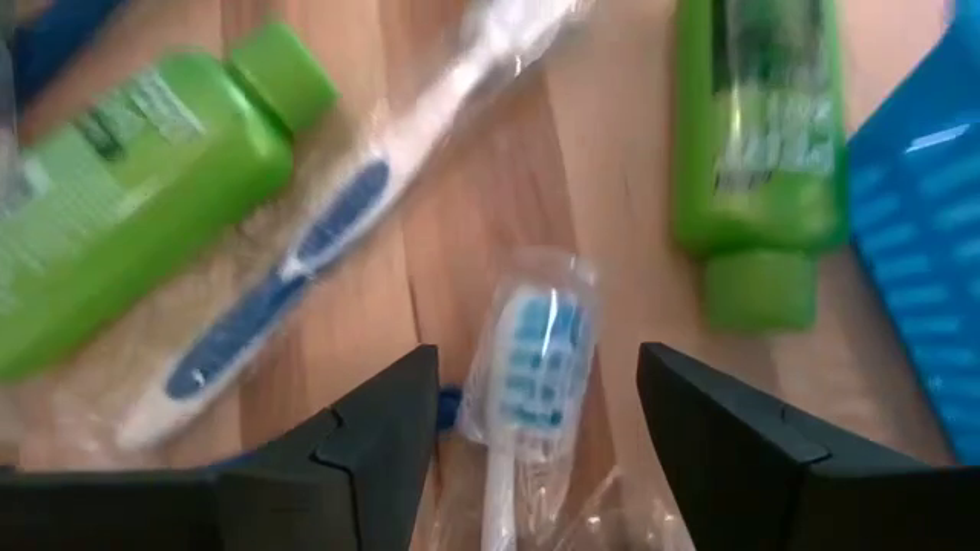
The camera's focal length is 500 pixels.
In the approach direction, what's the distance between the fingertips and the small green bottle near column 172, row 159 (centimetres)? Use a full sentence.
Measured along the approach axis, the fingertips are short of the small green bottle near column 172, row 159 by 1.1 cm.
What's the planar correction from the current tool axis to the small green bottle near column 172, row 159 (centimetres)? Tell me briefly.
It's 8.0 cm left and 4.2 cm up.
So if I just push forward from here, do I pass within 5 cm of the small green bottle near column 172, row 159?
nope
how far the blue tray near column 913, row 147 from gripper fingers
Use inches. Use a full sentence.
From the fingertips, the distance to the blue tray near column 913, row 147 comes to 3.3 in.
